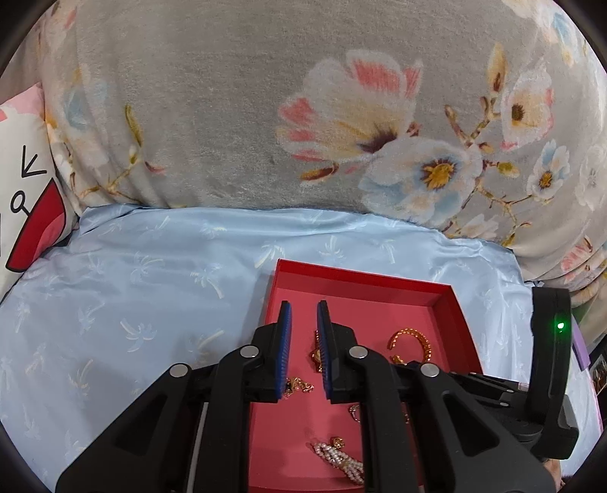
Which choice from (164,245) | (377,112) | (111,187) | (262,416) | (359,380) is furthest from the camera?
(111,187)

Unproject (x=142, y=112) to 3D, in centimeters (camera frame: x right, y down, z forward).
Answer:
(-22.6, -18.6, 22.8)

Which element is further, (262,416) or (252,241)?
(252,241)

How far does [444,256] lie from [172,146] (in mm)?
491

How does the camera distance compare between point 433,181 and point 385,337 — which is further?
point 433,181

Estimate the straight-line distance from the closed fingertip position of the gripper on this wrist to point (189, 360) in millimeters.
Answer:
155

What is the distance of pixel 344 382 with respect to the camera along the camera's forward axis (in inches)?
2.52

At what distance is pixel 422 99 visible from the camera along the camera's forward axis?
9.30 inches

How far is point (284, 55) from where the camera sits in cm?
20.3

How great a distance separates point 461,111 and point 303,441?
44.1 centimetres

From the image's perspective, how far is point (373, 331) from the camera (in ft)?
0.864

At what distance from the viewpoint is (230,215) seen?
0.343 metres

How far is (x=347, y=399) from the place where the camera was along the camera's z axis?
0.204 feet

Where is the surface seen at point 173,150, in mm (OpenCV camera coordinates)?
(-191, -140, 283)

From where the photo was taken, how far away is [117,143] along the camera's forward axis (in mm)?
252

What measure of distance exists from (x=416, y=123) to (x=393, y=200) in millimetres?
146

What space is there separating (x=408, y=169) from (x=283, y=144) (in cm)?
19.6

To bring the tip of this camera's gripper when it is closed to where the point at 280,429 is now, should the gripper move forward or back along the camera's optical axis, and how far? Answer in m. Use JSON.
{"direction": "forward", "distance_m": 0.031}

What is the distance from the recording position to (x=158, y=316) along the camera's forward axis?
0.722ft

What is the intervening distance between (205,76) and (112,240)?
0.856ft

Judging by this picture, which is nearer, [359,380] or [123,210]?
[359,380]

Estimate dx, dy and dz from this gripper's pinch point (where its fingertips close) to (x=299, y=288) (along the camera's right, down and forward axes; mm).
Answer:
(-5, 19, 159)

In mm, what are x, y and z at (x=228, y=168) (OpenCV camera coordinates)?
(-112, -115, 323)

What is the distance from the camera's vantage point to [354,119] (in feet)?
0.886

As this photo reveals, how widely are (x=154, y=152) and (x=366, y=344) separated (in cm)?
39.4

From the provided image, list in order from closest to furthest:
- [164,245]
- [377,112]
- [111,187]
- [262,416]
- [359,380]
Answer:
1. [359,380]
2. [262,416]
3. [377,112]
4. [164,245]
5. [111,187]

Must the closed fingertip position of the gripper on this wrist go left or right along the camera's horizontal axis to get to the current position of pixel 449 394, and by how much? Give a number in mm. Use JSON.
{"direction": "right", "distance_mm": 43}
